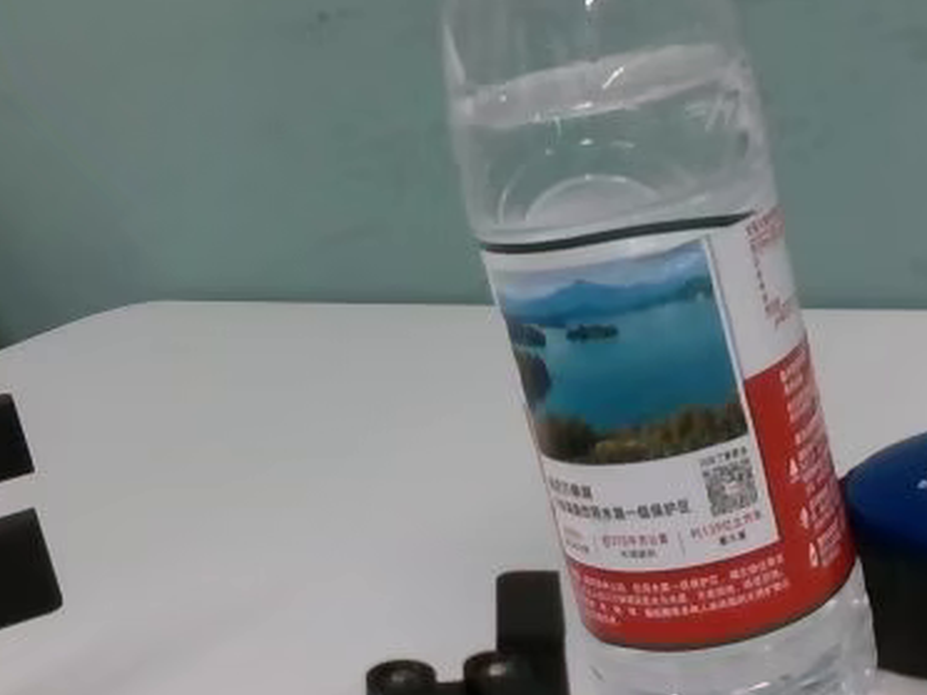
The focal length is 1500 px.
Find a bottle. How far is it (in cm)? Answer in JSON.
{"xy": [606, 125], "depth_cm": 28.5}
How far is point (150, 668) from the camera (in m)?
0.470
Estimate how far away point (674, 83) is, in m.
0.288
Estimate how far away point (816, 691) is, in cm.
31.9
